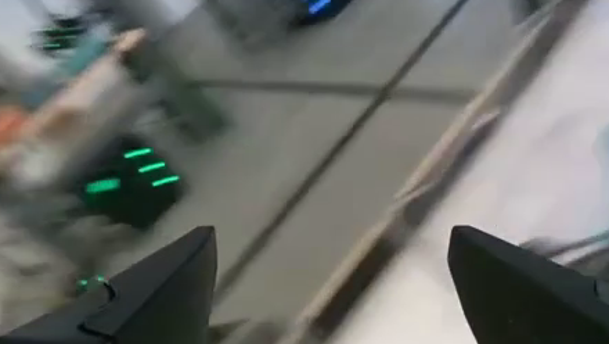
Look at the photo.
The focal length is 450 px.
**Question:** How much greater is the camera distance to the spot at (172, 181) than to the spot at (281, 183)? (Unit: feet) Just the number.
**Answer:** 0.9

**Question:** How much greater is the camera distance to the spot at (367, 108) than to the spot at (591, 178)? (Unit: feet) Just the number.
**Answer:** 5.0

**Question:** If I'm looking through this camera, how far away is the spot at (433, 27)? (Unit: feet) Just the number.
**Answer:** 6.7

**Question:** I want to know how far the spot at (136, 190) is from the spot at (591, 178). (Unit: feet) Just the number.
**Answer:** 6.5

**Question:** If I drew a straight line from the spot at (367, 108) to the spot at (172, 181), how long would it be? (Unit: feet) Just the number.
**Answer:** 3.2

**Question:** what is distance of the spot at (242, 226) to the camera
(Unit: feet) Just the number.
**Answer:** 6.0

